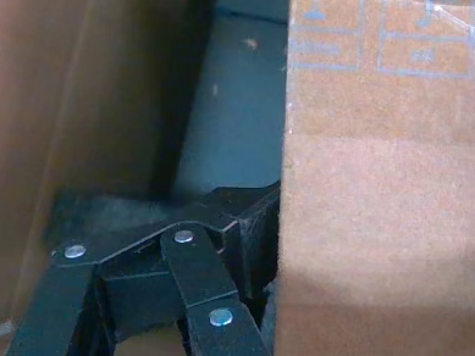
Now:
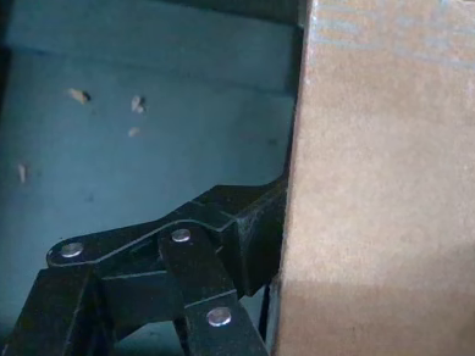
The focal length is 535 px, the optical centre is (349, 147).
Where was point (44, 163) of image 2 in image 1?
[217, 81]
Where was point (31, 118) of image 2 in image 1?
[211, 51]
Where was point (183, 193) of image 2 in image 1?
hidden
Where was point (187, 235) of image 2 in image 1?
on the gripper
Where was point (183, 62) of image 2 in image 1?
hidden
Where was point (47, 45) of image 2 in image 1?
[226, 4]
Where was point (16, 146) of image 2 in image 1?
[201, 69]
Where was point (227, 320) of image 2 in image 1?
on the gripper
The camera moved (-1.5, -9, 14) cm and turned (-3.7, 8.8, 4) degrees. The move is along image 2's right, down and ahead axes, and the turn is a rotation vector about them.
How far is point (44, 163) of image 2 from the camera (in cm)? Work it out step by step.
Same point in image 1: (217, 81)
Lens distortion: small
With the camera's turn undone = (217, 81) rotated by (3.7, -8.8, -4) degrees = (118, 54)
Shift in y = 54 - 163 = -109 px
Pixels from centre = 54 - 147 = -93 px
Depth = (focal length * move down - pixels from centre * move ahead) / shift = (535 * (-9) - (-93) * 14) / (-109) = (-4815 - (-1302)) / (-109) = -3513 / (-109) = 32.2 cm
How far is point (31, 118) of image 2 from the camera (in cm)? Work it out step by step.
Same point in image 1: (211, 51)
Lens distortion: small
With the camera's turn undone = (211, 51) rotated by (3.7, -8.8, -4) degrees = (108, 22)
Shift in y = 22 - 118 = -96 px
Pixels from centre = 22 - 147 = -125 px
Depth = (focal length * move down - pixels from centre * move ahead) / shift = (535 * (-9) - (-125) * 14) / (-96) = (-4815 - (-1750)) / (-96) = -3065 / (-96) = 31.9 cm
